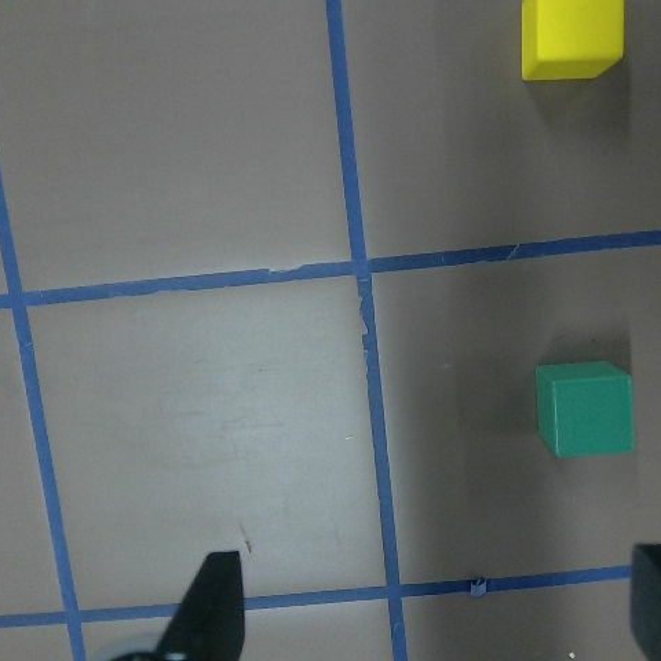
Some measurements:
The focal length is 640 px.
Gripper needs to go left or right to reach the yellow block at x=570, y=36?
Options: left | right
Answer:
right
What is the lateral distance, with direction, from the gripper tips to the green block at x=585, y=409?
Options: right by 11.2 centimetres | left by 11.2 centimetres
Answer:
right by 11.2 centimetres
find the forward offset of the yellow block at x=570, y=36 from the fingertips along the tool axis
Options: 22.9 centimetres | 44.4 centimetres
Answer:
22.9 centimetres
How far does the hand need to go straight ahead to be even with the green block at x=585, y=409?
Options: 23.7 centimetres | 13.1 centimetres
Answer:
23.7 centimetres
